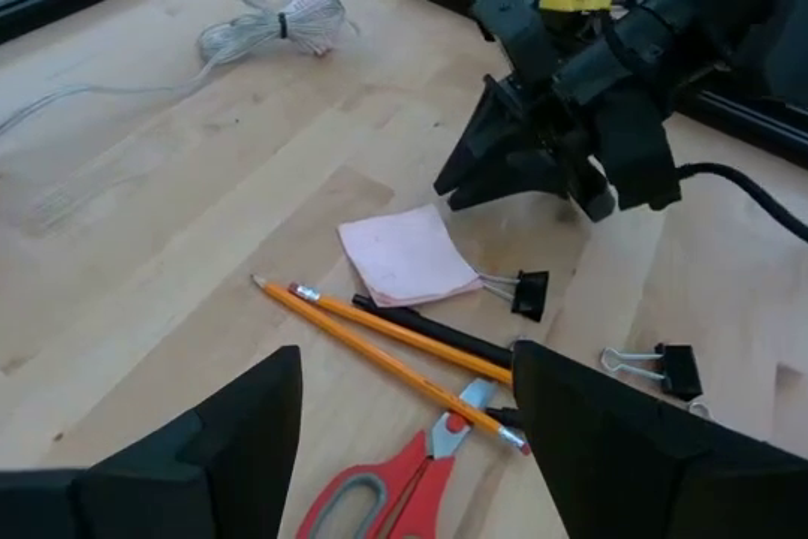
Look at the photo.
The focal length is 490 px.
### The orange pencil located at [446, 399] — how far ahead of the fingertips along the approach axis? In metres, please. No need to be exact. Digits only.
0.13

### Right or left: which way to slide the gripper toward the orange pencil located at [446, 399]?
right

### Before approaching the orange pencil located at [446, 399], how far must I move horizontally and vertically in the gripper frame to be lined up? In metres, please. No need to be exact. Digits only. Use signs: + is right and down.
(0.04, 0.10)

